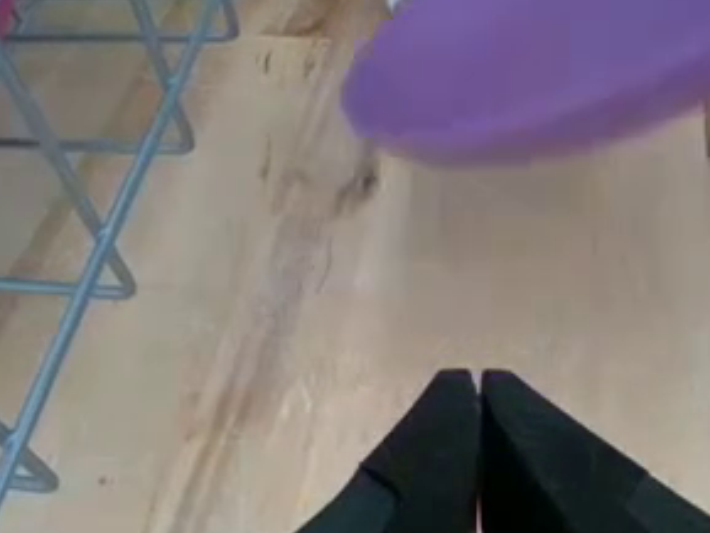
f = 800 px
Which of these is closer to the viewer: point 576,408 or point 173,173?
point 576,408
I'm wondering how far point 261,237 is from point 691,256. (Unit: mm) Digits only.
169
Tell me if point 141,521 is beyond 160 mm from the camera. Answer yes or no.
Yes.
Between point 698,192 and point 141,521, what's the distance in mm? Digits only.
243
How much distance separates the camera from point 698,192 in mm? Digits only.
315
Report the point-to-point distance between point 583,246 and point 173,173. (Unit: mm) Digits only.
180
